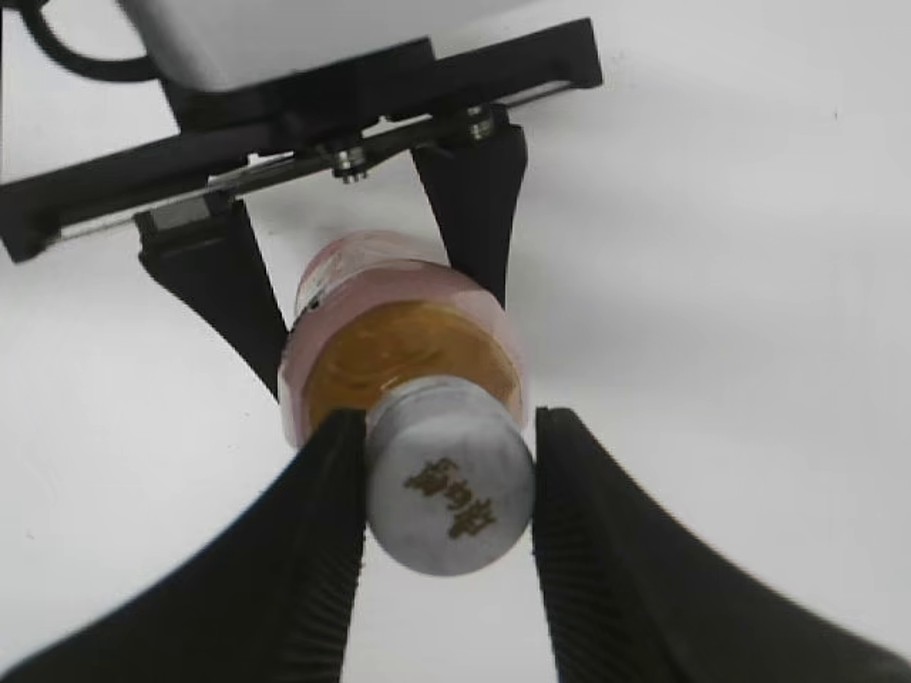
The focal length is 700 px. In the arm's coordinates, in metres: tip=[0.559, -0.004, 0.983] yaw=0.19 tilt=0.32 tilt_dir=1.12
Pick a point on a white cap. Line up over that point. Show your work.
White cap: pixel (450, 491)
Going straight down, the gripper lands at: (452, 462)
Error right in the picture ≈ -0.003 m
Error up in the picture ≈ 0.001 m
Picture right, in the arm's axes = (cos(yaw), sin(yaw)) = (cos(0.19), sin(0.19)) = (0.982, 0.189)
Picture up, in the arm's axes = (-sin(yaw), cos(yaw)) = (-0.189, 0.982)
Move = error right × picture right + error up × picture up = -0.003 × (0.982, 0.189) + 0.001 × (-0.189, 0.982) = (-0.003, 0.000) m
Target = tip + move = (0.559, -0.004) + (-0.003, 0.000) = (0.556, -0.004) m
Length of the move = √((-0.003)² + 0.000²) = 0.003 m
Already lined up (within 0.02 m)? 0.003 < 0.02, so yes
